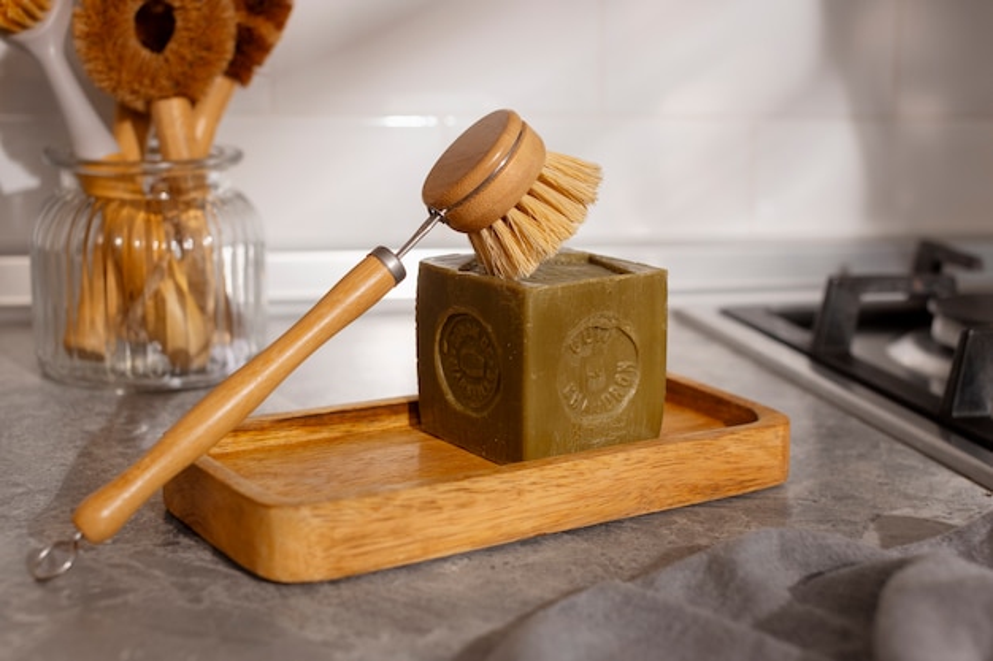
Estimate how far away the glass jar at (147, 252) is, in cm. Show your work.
Opposite edges: (151, 150), (151, 389)
Physical size ≈ 16.2 cm
Apparent size = 389 − 150 = 239 px
Focal length ≈ 1260 px
Depth = focal length × physical size / apparent size = 1260 × 16.2 / 239 = 85.4 cm
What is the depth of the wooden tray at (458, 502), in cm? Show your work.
Opposite edges: (166, 510), (789, 427)
Physical size ≈ 30.5 cm
Apparent size = √((789 − 166)² + (510 − 427)²) = 629 px
Depth = focal length × physical size / apparent size = 1260 × 30.5 / 629 = 61.1 cm
